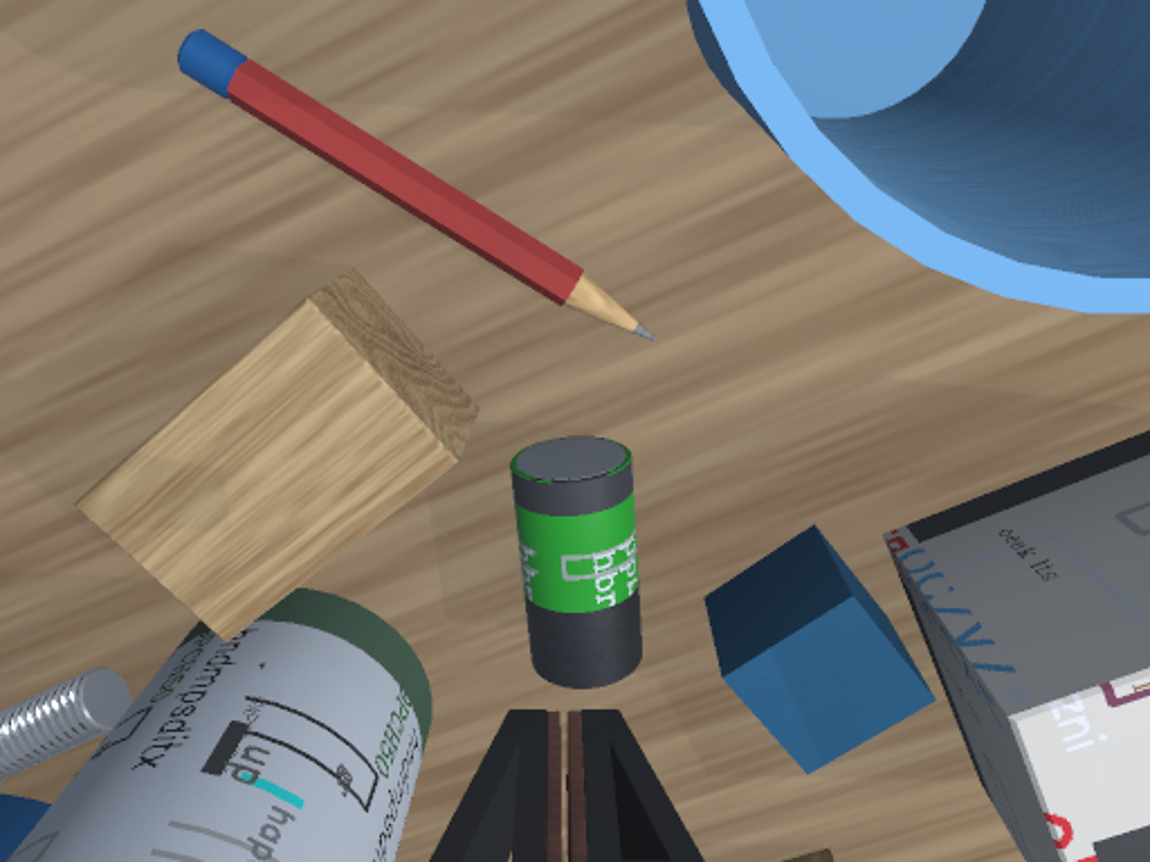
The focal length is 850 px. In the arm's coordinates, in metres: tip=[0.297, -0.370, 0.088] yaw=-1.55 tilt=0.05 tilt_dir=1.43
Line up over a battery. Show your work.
Battery: at (578, 560)
Going straight down, the gripper lands at: (575, 518)
Gap right in the image ≈ 0.001 m
Gap up in the image ≈ -0.010 m
Image right, in the arm's axes = (cos(yaw), sin(yaw)) = (cos(-1.55), sin(-1.55)) = (0.021, -1.000)
Image up, in the arm's axes = (-sin(yaw), cos(yaw)) = (1.000, 0.021)
Move = gap right × image right + gap up × image up = 0.001 × (0.021, -1.000) + (-0.010) × (1.000, 0.021) = (-0.010, -0.001) m
Target = tip + move = (0.297, -0.370) + (-0.010, -0.001) = (0.287, -0.371) m
Length of the move = √((-0.010)² + (-0.001)²) = 0.010 m
Lined up before the move (within 0.02 m)? 0.010 < 0.02, so yes
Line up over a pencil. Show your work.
Pencil: at (396, 178)
Going straight down, the gripper lands at: (575, 518)
Gap right in the image ≈ -0.037 m
Gap up in the image ≈ 0.065 m
Image right, in the arm's axes = (cos(yaw), sin(yaw)) = (cos(-1.55), sin(-1.55)) = (0.021, -1.000)
Image up, in the arm's axes = (-sin(yaw), cos(yaw)) = (1.000, 0.021)
Move = gap right × image right + gap up × image up = -0.037 × (0.021, -1.000) + 0.065 × (1.000, 0.021) = (0.064, 0.038) m
Target = tip + move = (0.297, -0.370) + (0.064, 0.038) = (0.361, -0.332) m
Length of the move = √(0.064² + 0.038²) = 0.074 m
Lined up before the move (within 0.02 m)? 0.074 ≥ 0.02, so no
